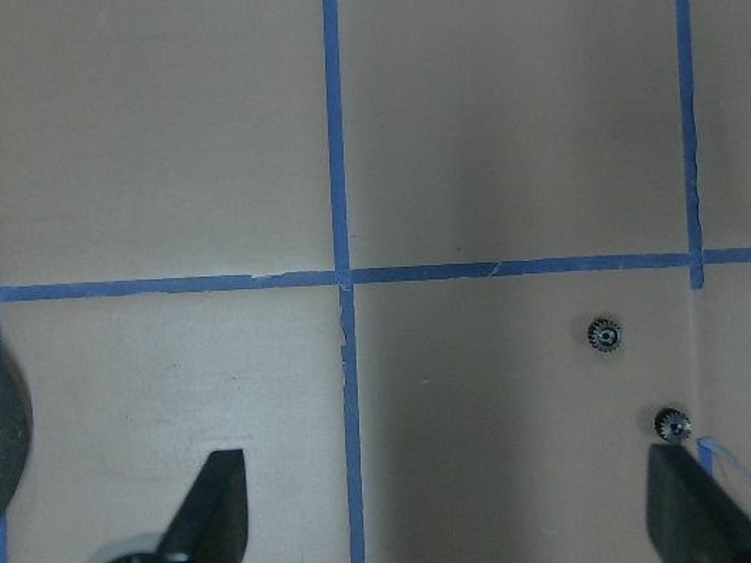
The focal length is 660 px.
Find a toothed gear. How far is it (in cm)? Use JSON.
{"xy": [673, 424], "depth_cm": 44.5}
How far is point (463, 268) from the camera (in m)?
0.453
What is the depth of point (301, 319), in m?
0.451
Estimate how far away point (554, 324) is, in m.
0.453
